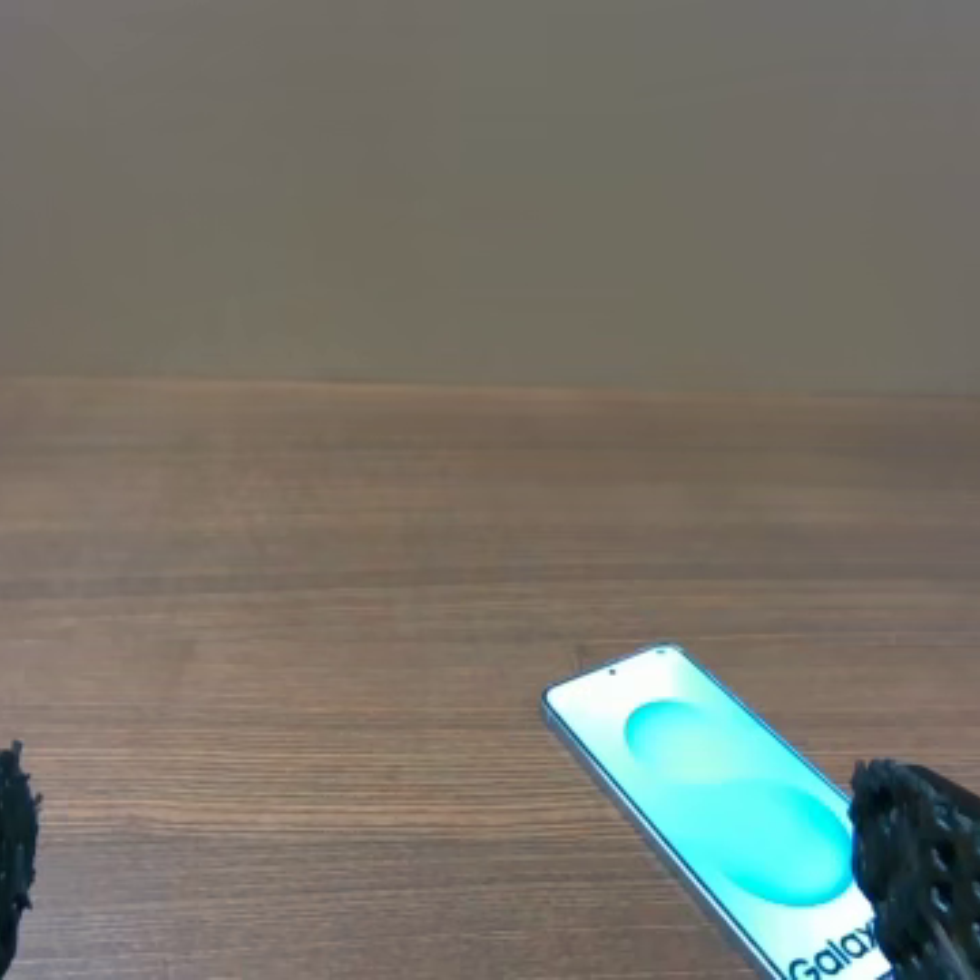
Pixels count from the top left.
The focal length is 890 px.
1. distance camera the phone near (736, 807)
1: 51.2 cm 2: 30.7 cm
2
2. in gripper frame, up/down to the phone near (736, 807)?
1: 16.1 cm up 2: 16.1 cm down
2
3. hmm, the phone near (736, 807)... left of my hand or right?
1: left 2: right
2
